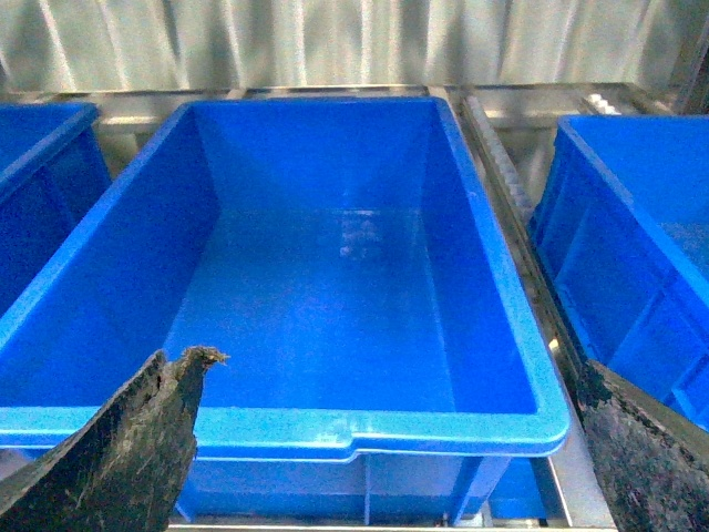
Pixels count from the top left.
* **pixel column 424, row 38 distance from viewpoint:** 102.2cm.
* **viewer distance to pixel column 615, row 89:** 103.5cm.
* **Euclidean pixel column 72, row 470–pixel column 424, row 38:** 113.3cm.
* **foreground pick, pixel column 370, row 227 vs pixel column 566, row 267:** Pixel column 566, row 267.
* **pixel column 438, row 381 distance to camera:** 46.0cm.
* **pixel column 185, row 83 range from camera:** 107.2cm.
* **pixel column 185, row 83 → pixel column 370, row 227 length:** 70.9cm.
